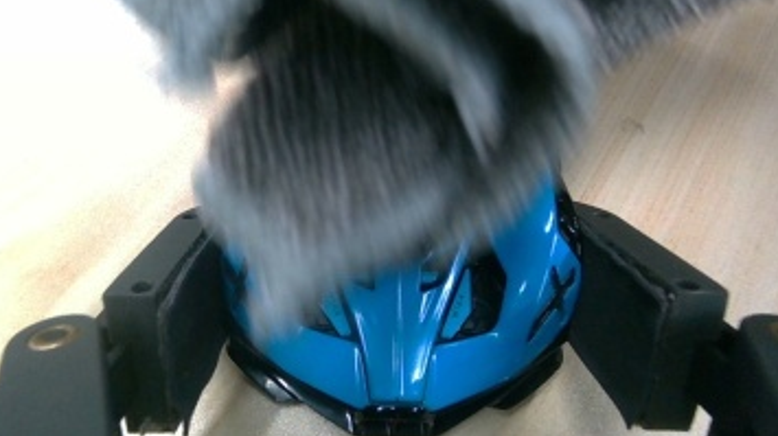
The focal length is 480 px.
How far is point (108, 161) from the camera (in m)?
0.125
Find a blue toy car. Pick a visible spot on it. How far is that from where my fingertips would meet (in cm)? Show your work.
Where the fingertips would meet: pixel (384, 233), depth ≈ 11.4 cm
Blue toy car: pixel (426, 345), depth ≈ 7.4 cm
Forward = object depth - fingertip depth = 7.4 - 11.4 = -4.0 cm
Right of the fingertips ≈ 0.3 cm
Down from the fingertips ≈ 1.5 cm
Straight-line distance = √(forward² + right² + down²) = √((-4.0)² + 0.3² + 1.5²) = 4.3 cm
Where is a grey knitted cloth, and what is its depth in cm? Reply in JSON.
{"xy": [386, 193], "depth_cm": 5.0}
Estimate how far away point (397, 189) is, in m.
0.051
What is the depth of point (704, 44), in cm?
14.5
